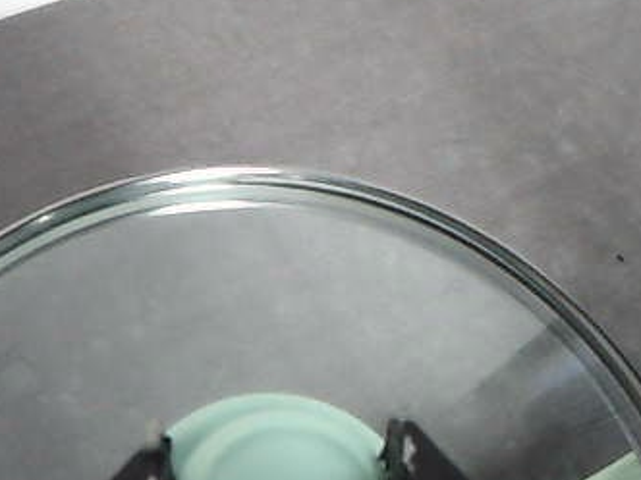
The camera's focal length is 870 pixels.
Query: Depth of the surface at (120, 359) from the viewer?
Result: around 0.403m
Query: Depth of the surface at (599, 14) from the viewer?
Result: around 0.556m
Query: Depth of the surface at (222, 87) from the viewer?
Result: around 0.494m
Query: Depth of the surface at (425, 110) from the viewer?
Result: around 0.504m
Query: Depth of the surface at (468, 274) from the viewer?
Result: around 0.174m
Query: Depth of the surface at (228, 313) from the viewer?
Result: around 0.422m
